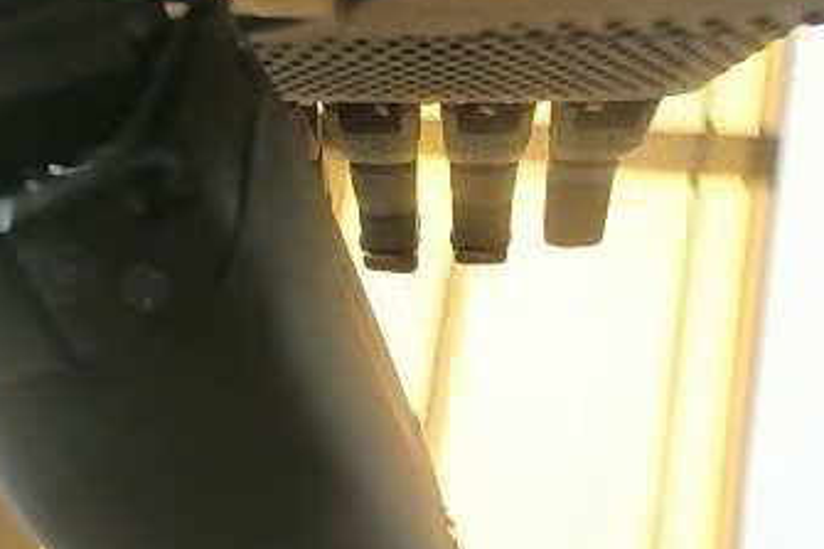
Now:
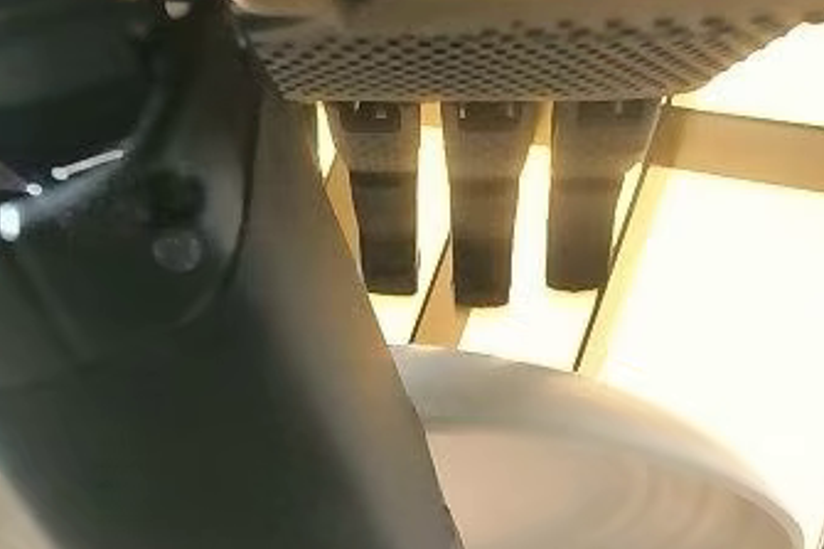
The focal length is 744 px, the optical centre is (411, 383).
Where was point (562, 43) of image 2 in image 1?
on the gripper
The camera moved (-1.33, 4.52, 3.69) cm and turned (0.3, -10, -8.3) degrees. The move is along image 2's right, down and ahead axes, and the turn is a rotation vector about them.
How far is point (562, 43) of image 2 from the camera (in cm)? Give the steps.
Same point in image 1: it moves with the camera, so can't triangulate
Depth by eye ≈ 6.5 cm
